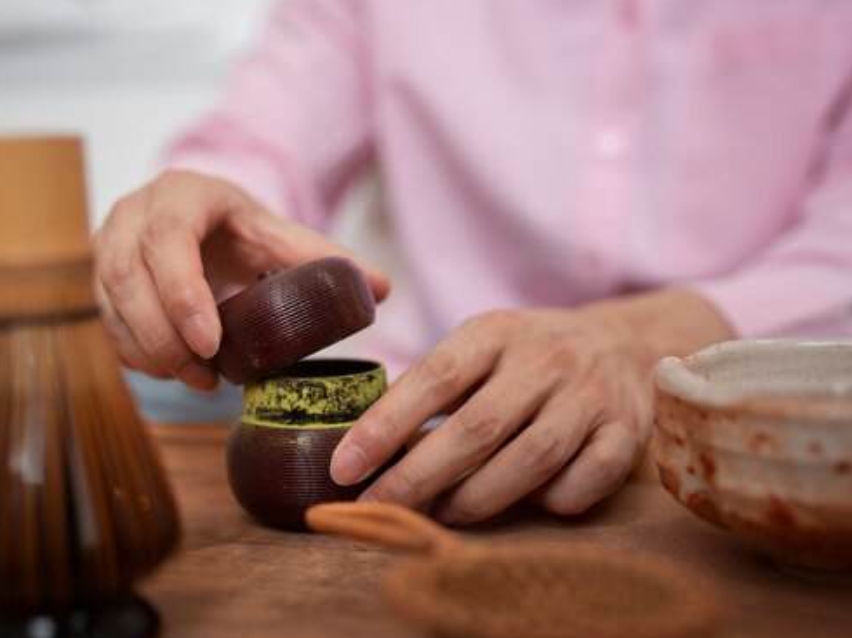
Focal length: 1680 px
The true length of the tea caddy lid, not its pixel size, is 57 mm.
The ceramic bowl near (795,451) has a depth from the camera of 483 mm.
